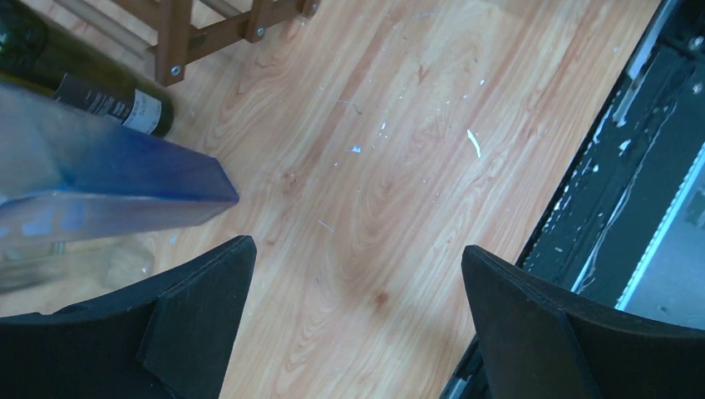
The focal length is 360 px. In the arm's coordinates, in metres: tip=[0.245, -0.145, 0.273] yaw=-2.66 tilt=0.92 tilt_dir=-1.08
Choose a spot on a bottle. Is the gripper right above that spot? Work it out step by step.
Bottle: at (52, 64)
Where the gripper would land: (362, 229)
Error right in the image ≈ -0.212 m
Error up in the image ≈ 0.113 m
Image right, in the arm's axes = (cos(yaw), sin(yaw)) = (cos(-2.66), sin(-2.66)) = (-0.886, -0.463)
Image up, in the arm's axes = (-sin(yaw), cos(yaw)) = (0.463, -0.886)
Move = error right * image right + error up * image up = -0.212 * (-0.886, -0.463) + 0.113 * (0.463, -0.886) = (0.240, -0.002) m
Target = tip + move = (0.245, -0.145) + (0.240, -0.002) = (0.485, -0.147) m
Distance to move = sqrt(0.240^2 + (-0.002)^2) = 0.240 m
Lined up (within 0.02 m)? 0.240 >= 0.02, so no
